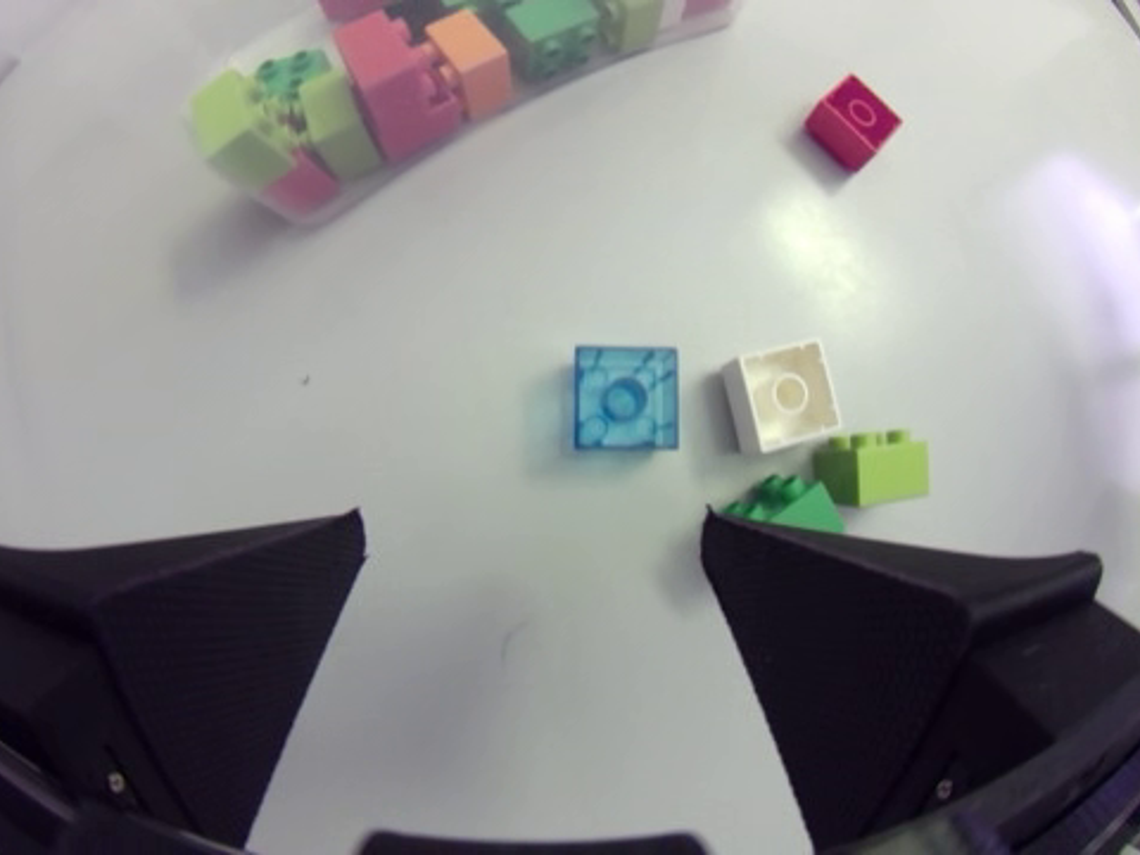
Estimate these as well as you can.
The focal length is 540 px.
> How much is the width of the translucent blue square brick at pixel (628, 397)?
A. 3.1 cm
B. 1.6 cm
A
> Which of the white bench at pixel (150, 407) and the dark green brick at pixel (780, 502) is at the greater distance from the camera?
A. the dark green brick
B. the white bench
B
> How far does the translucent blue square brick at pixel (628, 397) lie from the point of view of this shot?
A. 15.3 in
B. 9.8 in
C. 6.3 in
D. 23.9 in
C
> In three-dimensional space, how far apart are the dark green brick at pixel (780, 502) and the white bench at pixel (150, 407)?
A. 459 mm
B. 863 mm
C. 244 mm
C
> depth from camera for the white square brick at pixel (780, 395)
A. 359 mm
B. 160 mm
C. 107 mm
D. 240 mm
B
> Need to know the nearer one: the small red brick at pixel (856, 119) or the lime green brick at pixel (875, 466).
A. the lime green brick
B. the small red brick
A
